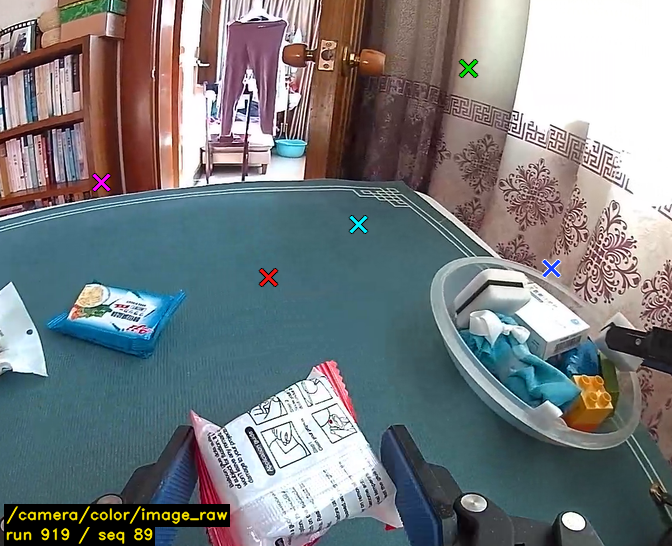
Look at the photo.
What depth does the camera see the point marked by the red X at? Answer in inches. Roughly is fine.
It's about 13 in away.
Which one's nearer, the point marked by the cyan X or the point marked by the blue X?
the point marked by the cyan X
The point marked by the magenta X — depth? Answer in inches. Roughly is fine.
About 40 in from the camera.
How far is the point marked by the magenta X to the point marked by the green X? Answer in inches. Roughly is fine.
Roughly 44 in.
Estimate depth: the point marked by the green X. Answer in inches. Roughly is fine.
Around 26 in.
